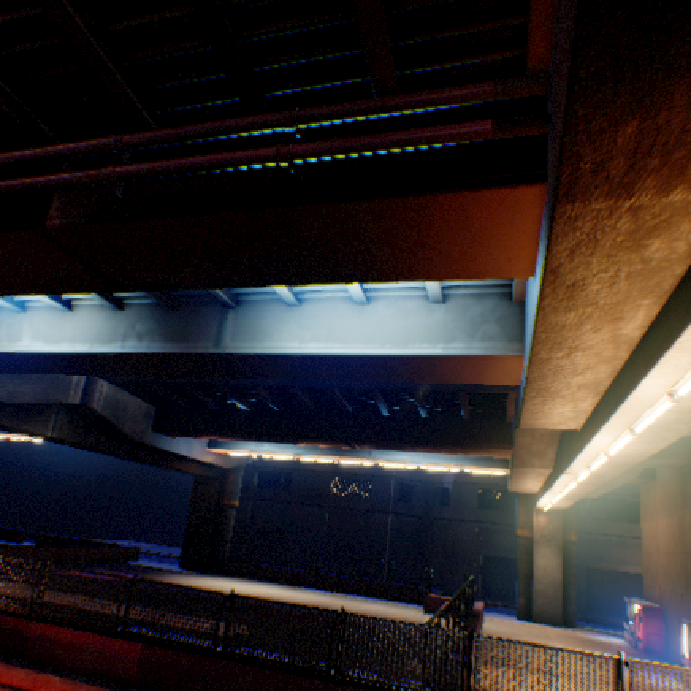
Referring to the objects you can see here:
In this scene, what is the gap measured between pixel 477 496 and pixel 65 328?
1339 inches

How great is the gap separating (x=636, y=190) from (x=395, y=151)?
109 inches

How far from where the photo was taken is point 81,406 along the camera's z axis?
22.2m

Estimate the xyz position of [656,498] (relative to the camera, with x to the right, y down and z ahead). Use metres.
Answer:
(14.45, 7.16, 22.86)

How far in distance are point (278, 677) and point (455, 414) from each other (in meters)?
14.3

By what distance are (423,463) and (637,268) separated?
73.7 feet

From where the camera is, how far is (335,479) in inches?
1749

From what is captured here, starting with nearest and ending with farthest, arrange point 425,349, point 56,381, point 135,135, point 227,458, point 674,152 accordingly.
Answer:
point 674,152 < point 135,135 < point 425,349 < point 56,381 < point 227,458

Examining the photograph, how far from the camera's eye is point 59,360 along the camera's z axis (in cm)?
1518

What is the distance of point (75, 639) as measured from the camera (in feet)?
35.3

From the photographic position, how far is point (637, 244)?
5.26 metres

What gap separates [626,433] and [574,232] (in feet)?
21.2

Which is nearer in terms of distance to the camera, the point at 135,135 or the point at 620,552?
the point at 135,135

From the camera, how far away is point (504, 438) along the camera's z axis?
20829 mm

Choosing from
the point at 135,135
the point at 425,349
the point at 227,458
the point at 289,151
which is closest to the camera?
the point at 289,151

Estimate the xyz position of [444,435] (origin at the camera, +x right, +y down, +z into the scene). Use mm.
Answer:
(4286, 3941, 21569)

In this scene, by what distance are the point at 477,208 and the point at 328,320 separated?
6345 mm

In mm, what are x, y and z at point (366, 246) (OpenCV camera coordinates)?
(310, -1373, 7447)

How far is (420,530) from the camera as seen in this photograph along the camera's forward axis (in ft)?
139

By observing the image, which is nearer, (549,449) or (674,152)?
(674,152)

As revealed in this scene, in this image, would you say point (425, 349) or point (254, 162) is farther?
point (425, 349)

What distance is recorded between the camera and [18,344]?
14.9 m

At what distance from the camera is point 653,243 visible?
521 cm
